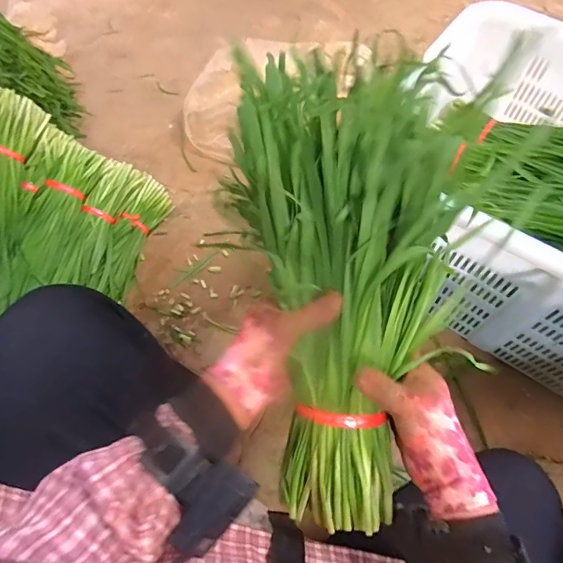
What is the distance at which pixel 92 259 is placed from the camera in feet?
2.704

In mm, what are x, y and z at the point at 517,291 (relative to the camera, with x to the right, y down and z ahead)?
(343, 15, 612)

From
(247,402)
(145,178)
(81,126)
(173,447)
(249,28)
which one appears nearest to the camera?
(173,447)

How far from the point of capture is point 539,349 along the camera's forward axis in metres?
0.689

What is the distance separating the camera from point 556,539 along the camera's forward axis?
1.465 feet

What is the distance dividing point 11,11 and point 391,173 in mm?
1411

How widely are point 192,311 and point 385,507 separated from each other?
23.11 inches

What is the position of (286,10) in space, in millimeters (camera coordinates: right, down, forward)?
(16, -865, 1346)

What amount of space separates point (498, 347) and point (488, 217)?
39.5 centimetres

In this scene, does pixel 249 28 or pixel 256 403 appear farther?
pixel 249 28

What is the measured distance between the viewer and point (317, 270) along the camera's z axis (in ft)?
1.267

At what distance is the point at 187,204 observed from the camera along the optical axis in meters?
1.001

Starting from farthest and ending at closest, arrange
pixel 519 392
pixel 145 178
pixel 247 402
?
pixel 145 178 → pixel 519 392 → pixel 247 402

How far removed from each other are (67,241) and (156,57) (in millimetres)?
770

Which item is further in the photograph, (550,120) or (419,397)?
(550,120)

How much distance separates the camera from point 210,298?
89.2 centimetres

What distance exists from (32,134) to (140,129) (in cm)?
34.9

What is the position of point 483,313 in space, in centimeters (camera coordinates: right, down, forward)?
(34.1, 5.4, 71.3)

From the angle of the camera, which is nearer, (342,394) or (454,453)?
(454,453)

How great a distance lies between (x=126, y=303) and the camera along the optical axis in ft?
2.884

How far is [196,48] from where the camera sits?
4.203ft

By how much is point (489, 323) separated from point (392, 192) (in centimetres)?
47.3

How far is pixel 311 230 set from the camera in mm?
387
